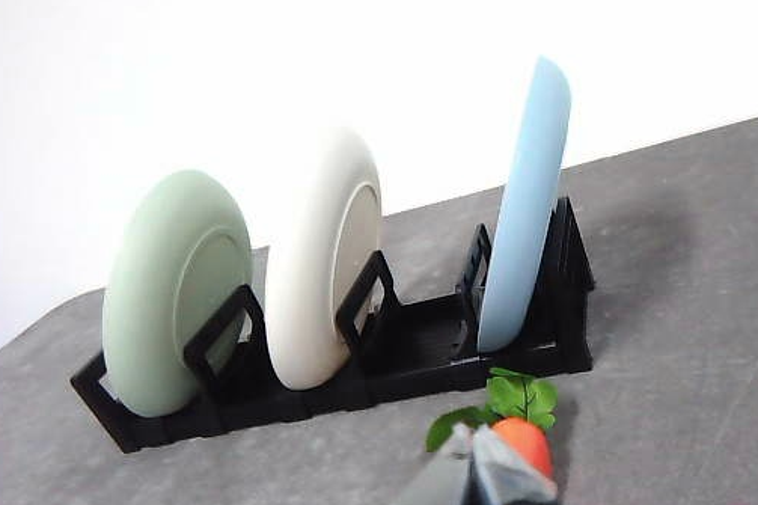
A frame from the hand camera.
The carrot is to the right of the end effector, true?
Yes
sideways move needed to align with the plate seen at (184, 258), in inches?
The lateral offset of the plate seen at (184, 258) from the gripper fingertips is 8 in left.
How far past the fingertips, in the pointing direction, is the carrot, in inches?
In the gripper's forward direction, the gap from the tips to the carrot measures 8 in.
please estimate depth for the plate seen at (184, 258)
I need it in inches.
Seen from the camera, the plate seen at (184, 258) lies at a depth of 19 in.
